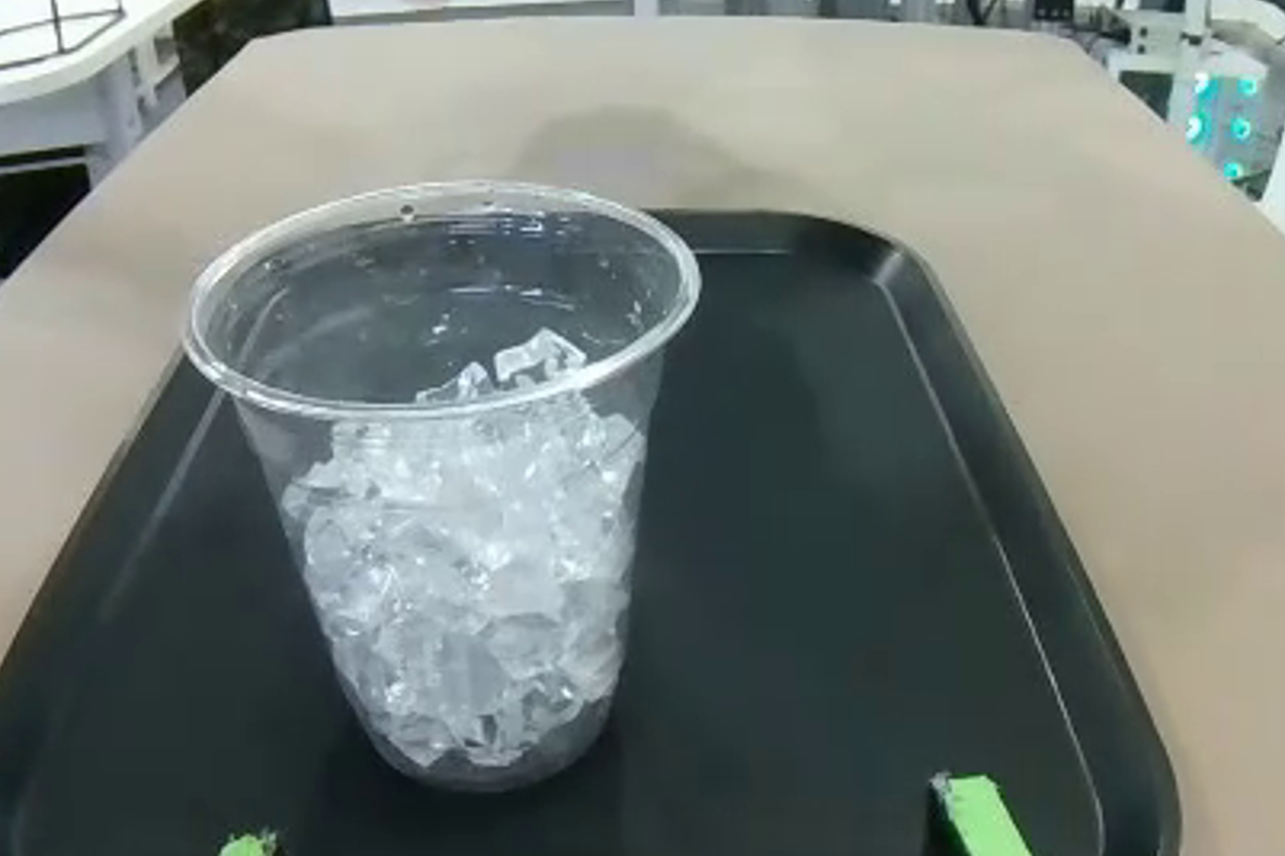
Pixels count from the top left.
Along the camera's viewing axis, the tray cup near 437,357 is 9.1 inches out.
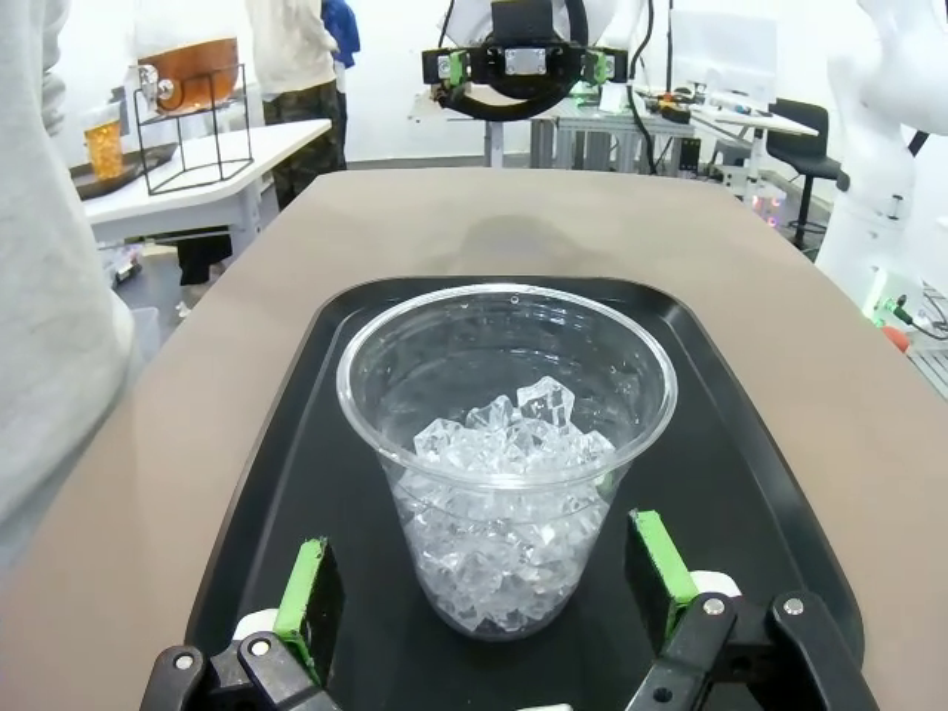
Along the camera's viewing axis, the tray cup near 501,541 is 5.4 inches out.
